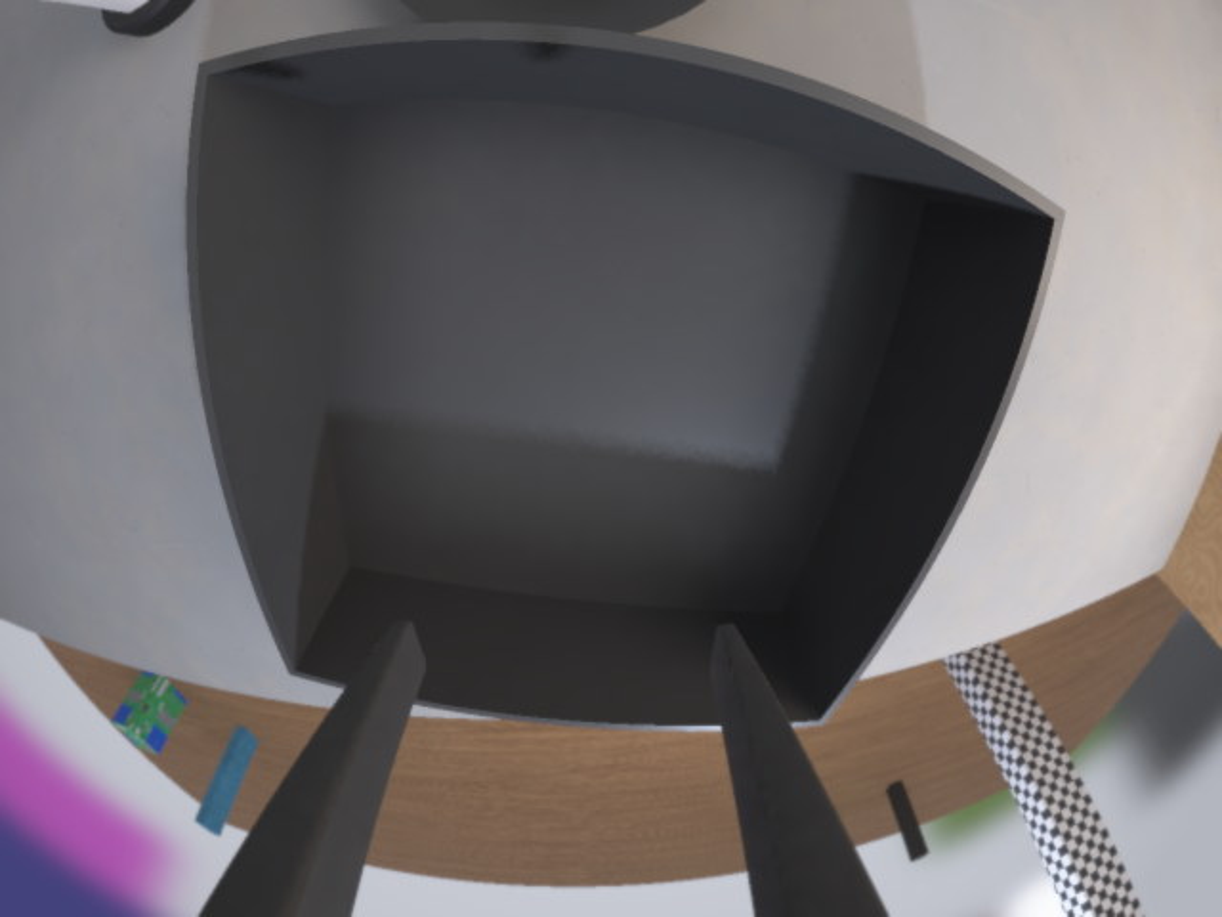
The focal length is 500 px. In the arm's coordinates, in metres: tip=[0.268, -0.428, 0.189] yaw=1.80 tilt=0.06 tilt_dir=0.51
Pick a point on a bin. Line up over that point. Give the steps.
Bin: at (592, 360)
Going straight down, the gripper lands at: (580, 399)
Gap right in the picture ~ 0.006 m
Gap up in the picture ~ 0.018 m
Picture right, in the arm's axes = (cos(yaw), sin(yaw)) = (cos(1.80), sin(1.80)) = (-0.227, 0.974)
Picture up, in the arm's axes = (-sin(yaw), cos(yaw)) = (-0.974, -0.227)
Move = gap right * picture right + gap up * picture up = 0.006 * (-0.227, 0.974) + 0.018 * (-0.974, -0.227) = (-0.019, 0.002) m
Target = tip + move = (0.268, -0.428) + (-0.019, 0.002) = (0.249, -0.426) m
Distance to move = sqrt((-0.019)**2 + 0.002**2) = 0.019 m
Lined up before the move (within 0.02 m)? 0.019 < 0.02, so yes
